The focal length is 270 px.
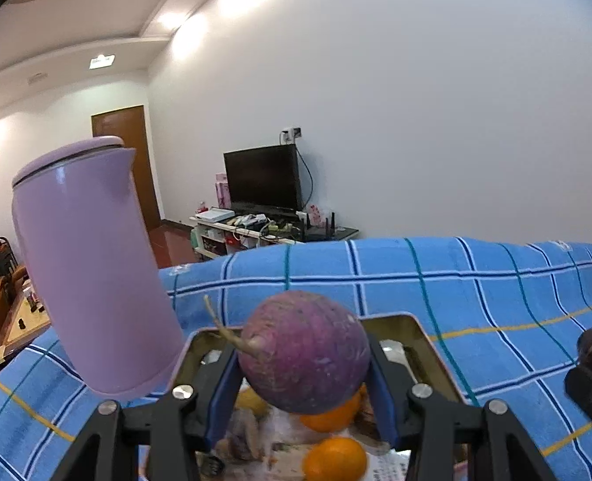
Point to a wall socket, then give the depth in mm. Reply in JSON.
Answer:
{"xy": [290, 133], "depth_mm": 1720}

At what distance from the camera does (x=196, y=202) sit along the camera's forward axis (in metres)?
2.998

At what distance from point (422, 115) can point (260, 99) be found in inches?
48.18

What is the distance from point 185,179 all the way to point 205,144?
71.3cm

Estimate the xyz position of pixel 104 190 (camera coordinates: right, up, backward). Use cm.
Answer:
(-14.6, 4.3, -16.5)

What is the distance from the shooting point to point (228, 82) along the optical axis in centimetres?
202.7

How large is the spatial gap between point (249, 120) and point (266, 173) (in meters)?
0.553

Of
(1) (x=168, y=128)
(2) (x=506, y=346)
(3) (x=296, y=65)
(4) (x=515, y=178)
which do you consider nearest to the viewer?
(2) (x=506, y=346)

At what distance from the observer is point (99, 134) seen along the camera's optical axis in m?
2.972

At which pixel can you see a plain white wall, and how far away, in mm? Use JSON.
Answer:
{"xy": [420, 126], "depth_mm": 1168}

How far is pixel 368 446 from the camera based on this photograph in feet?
0.466

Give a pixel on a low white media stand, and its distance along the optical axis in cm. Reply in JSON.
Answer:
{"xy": [240, 231], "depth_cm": 182.0}

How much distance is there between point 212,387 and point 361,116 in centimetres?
155.2

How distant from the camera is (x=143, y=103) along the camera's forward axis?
3370 millimetres

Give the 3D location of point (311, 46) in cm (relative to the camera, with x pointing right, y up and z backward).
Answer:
(8.6, 127.1, -141.3)

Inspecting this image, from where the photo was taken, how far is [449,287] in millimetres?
277

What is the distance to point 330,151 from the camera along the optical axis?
158.6 cm

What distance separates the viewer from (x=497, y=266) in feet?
0.930

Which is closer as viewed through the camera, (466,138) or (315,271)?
(315,271)

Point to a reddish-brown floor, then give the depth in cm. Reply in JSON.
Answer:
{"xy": [174, 246], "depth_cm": 306.1}

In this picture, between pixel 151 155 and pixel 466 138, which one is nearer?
pixel 466 138
